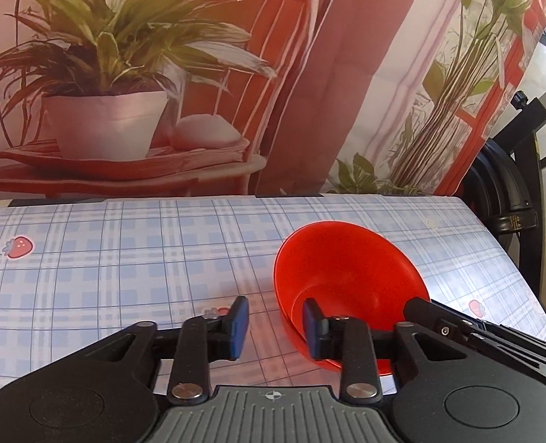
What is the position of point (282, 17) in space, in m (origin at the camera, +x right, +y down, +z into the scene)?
(0.010, -0.211, 0.253)

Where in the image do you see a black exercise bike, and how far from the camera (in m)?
[525,187], 0.515 m

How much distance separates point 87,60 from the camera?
0.21m

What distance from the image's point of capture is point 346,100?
0.37 m

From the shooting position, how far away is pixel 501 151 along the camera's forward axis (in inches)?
22.29

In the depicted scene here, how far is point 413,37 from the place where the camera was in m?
0.30

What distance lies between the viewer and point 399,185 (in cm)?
54.0

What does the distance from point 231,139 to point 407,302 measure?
0.28 meters

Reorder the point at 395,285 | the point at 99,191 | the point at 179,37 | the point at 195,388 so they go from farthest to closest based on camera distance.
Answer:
the point at 99,191 > the point at 179,37 > the point at 395,285 > the point at 195,388

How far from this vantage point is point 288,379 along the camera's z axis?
0.564ft

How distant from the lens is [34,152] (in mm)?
253

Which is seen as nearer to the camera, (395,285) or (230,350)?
(230,350)

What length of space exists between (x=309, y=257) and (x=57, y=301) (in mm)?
182

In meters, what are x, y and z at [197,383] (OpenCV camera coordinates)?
(-0.018, 0.038, 0.060)

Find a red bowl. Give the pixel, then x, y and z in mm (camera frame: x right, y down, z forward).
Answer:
[343, 270], at (52, 36, 212)

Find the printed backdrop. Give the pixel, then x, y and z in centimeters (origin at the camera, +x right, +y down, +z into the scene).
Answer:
(160, 84), at (-11.6, -14.2, 26.7)

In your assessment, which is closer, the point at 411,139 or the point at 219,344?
the point at 219,344

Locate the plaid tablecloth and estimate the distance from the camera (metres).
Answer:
[121,263], 0.198 metres

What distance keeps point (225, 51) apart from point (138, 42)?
8.9 centimetres

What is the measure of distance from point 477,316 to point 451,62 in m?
0.36

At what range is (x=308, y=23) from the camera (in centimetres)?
26.6
